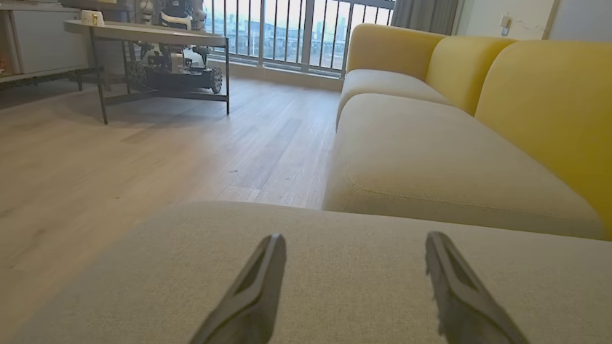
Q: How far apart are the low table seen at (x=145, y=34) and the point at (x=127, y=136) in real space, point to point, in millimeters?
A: ~525 mm
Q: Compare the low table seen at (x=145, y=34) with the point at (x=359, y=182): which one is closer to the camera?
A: the point at (x=359, y=182)
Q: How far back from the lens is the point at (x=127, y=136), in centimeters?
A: ~182.8 cm
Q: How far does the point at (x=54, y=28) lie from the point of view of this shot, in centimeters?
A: ~226.0 cm
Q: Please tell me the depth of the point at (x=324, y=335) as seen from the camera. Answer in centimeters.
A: ~27.4 cm
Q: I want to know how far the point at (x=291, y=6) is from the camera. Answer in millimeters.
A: ~3615 mm
